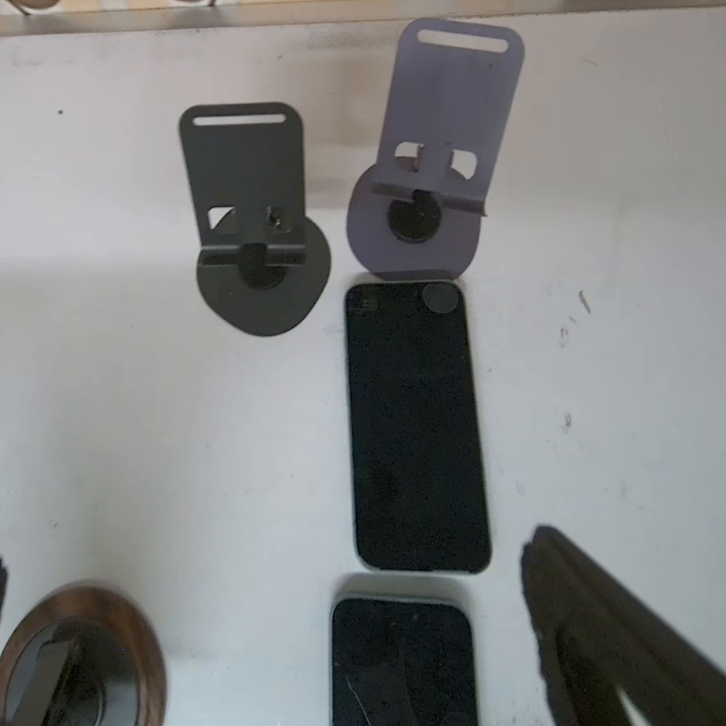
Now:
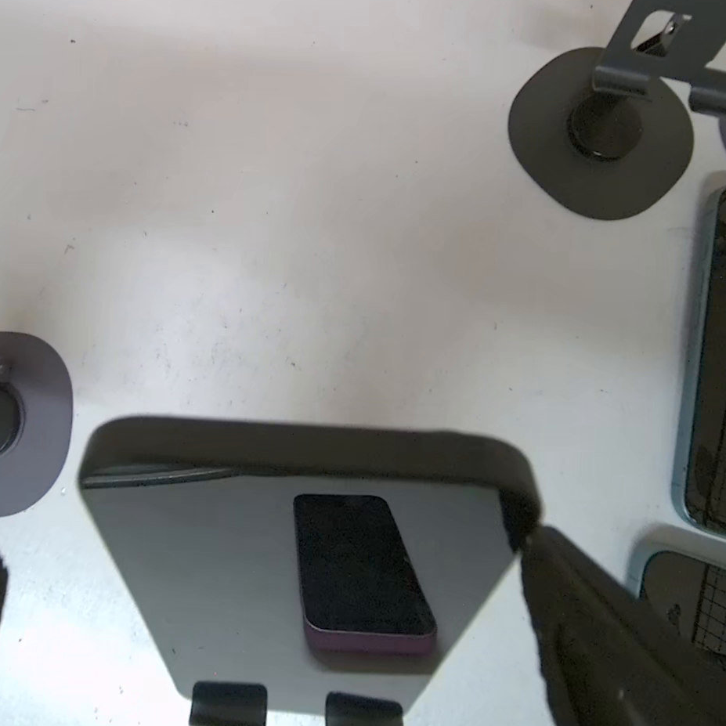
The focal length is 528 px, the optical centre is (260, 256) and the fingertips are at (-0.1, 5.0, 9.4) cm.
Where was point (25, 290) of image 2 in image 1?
out of view
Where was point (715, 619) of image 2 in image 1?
[388, 647]
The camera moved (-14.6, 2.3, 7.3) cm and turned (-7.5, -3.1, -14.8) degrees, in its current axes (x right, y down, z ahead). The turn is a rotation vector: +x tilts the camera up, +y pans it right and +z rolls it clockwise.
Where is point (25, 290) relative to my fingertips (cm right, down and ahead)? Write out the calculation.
In image 1: out of view, so can't triangulate
Depth by eye ≈ 27.4 cm
Right of the camera = (x - centre x) · depth / focal length = (25 - 260) · 27.4 / 528 = -12.2 cm
Down from the camera = (y - centre y) · depth / focal length = (290 - 256) · 27.4 / 528 = 1.8 cm
From the fingertips = (right, down, depth) - fingertips = (-12.2, 1.8, 27.4) - (-0.1, 5.0, 9.4) = (-12.1, -3.2, 18.0) cm
Between the fingers? no
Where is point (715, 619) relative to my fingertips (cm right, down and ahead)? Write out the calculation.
In image 1: (388, 647)
Lens distortion: small
With the camera's turn undone = (388, 647) rotated by (7.5, 3.1, 14.8) degrees = (318, 573)
Disparity in x = 318 - 715 = -397 px
Pixels from centre = 318 - 260 = 58 px
Depth = (focal length · move right - pixels from centre · move ahead) / disparity = (528 · (-14.6) - 58 · 7.3) / (-397) = (-7708.8 - 423.4) / (-397) = -8132.2 / (-397) = 20.5 cm
Right of the camera ≈ 17.7 cm
Down from the camera ≈ 13.3 cm
From the fingertips = (right, down, depth) - fingertips = (17.7, 13.3, 20.5) - (-0.1, 5.0, 9.4) = (17.8, 8.3, 11.1) cm
Between the fingers? no
